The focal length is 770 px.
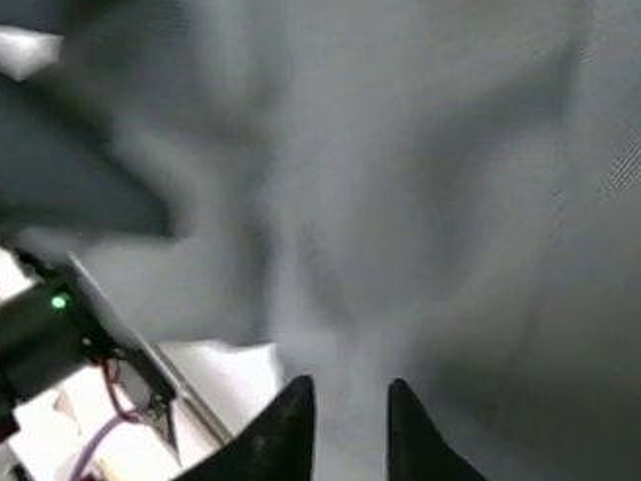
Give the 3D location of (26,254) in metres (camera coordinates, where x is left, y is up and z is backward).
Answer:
(0.199, -0.010, -0.532)

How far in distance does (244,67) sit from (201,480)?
9.3 cm

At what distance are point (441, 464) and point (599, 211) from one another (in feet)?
0.155

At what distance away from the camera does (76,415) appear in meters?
0.704

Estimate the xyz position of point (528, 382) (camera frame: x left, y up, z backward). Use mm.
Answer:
(-40, -28, -145)

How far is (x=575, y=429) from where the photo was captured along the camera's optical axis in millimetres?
139

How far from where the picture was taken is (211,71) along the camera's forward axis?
165 millimetres

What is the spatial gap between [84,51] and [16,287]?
45.7 cm

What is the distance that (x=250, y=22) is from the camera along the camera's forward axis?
0.151 meters

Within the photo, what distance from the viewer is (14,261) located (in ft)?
1.842

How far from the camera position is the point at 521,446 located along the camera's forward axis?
0.153 meters

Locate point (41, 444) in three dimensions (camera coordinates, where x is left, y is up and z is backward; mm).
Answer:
(296, -218, -819)

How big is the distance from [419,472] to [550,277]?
52mm

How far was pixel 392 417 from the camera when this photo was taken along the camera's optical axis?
121mm

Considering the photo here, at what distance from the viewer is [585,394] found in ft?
0.439

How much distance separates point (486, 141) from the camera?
128 mm
